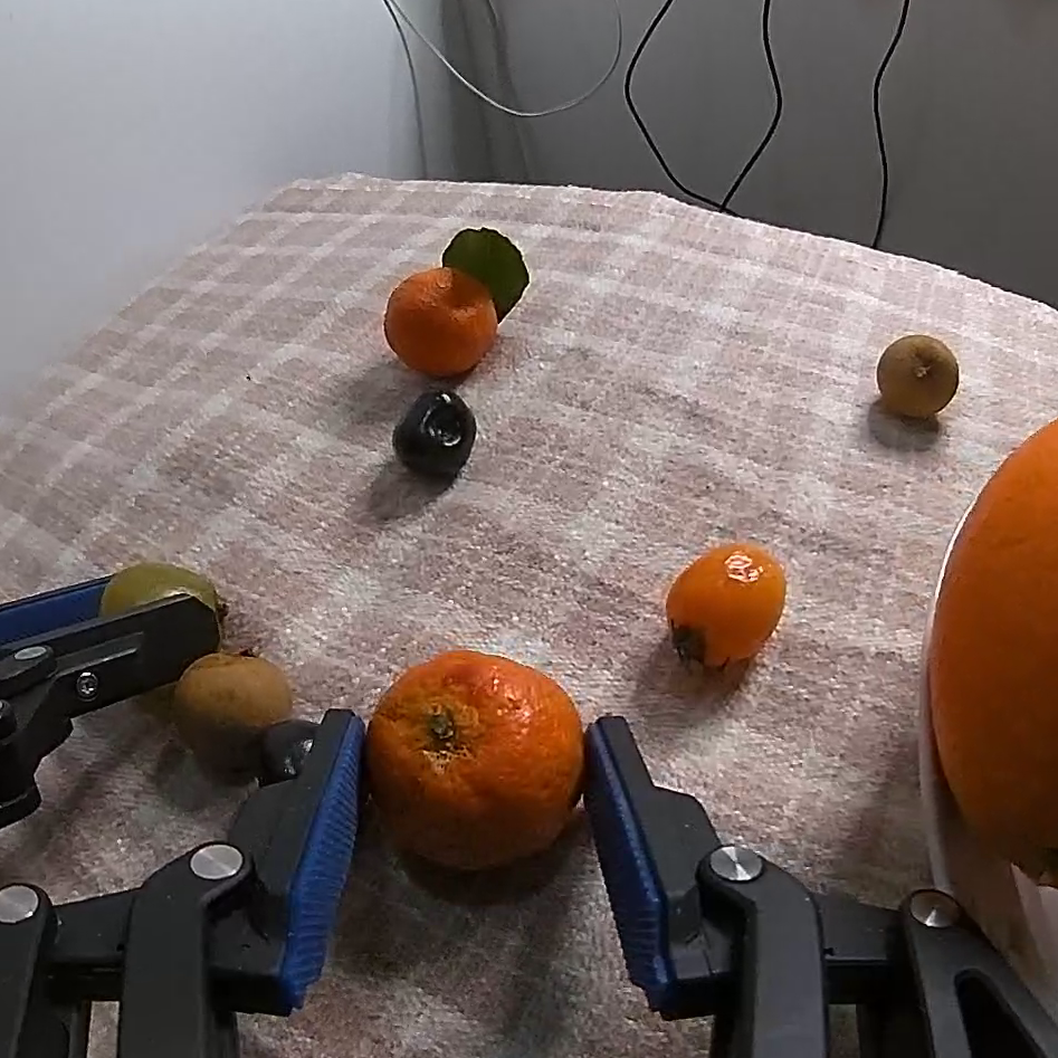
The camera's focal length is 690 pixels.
the depth move for the kumquat located at (726, 604) to reach the leafed tangerine located at (441, 320), relative to the camera, is farther
the on-screen vertical direction for getting the kumquat located at (726, 604) to the small brown fruit located at (918, 375) is up
The kumquat located at (726, 604) is the target; the vertical direction the dark plum located at (436, 429) needs to travel in the image is down.
Carrying the leafed tangerine located at (441, 320) to the small brown fruit located at (918, 375) means a horizontal move to the right in the frame.
To sit at the horizontal centre of the frame, the kumquat located at (726, 604) should move left.
To place the dark plum located at (436, 429) at the kumquat located at (726, 604), the robot would have to move it horizontally to the right in the image.
